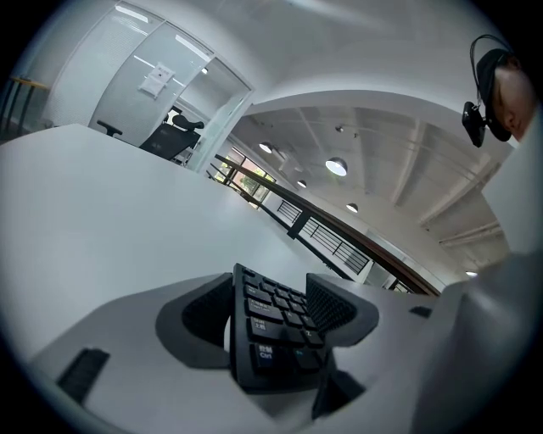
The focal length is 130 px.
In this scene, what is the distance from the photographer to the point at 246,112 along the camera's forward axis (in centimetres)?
228.6

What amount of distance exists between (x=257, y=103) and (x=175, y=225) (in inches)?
99.67

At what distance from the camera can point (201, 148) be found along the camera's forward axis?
7.340 ft

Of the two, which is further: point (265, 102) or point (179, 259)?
point (265, 102)

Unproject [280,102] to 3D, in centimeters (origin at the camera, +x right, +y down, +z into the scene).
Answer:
(14.8, -165.1, 151.8)

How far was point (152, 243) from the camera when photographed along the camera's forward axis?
0.458ft

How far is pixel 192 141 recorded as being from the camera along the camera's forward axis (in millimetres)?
827

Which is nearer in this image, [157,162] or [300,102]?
[157,162]

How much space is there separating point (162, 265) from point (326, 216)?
78.4cm

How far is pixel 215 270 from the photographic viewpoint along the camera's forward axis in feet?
0.589

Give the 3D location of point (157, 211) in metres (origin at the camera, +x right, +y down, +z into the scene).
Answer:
(-0.219, -0.006, 0.201)

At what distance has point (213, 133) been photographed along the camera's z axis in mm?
2069

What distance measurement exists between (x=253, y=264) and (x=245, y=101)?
2627 mm

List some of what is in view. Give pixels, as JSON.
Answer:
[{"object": "keyboard", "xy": [273, 326]}]

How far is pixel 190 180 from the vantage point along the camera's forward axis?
50.7 cm

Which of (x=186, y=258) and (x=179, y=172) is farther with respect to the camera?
(x=179, y=172)

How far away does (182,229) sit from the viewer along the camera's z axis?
0.214 meters

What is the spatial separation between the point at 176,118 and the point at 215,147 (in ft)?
3.890
